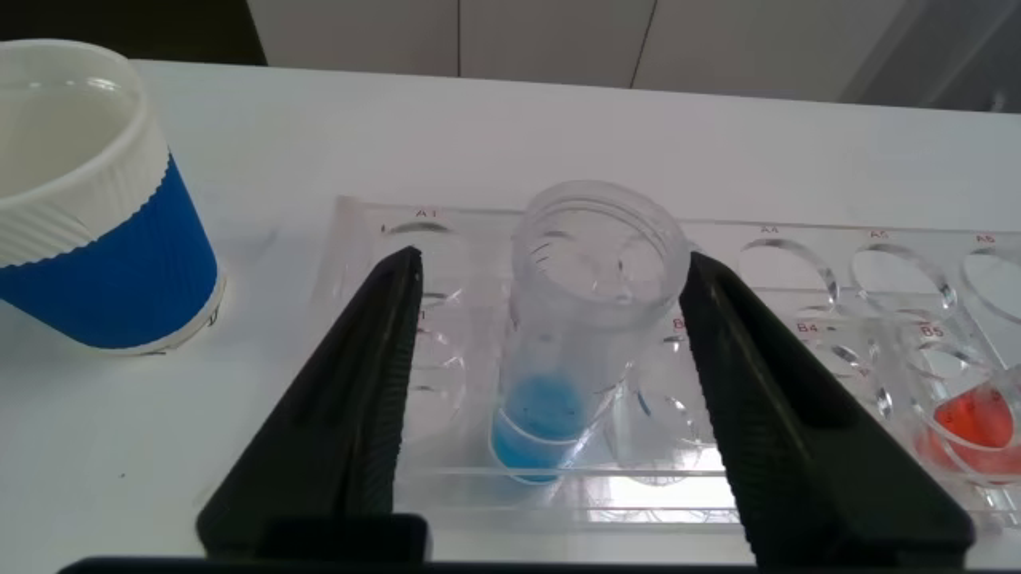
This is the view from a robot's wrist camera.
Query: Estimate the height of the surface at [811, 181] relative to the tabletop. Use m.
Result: 0.000 m
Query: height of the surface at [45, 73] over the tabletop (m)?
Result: 0.087 m
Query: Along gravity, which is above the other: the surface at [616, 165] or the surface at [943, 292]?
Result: The surface at [943, 292]
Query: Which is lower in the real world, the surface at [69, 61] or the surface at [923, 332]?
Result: The surface at [923, 332]
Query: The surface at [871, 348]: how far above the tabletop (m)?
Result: 0.062 m
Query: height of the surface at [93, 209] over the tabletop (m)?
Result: 0.079 m
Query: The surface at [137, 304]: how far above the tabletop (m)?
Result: 0.032 m
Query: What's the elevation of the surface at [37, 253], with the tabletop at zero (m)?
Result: 0.071 m
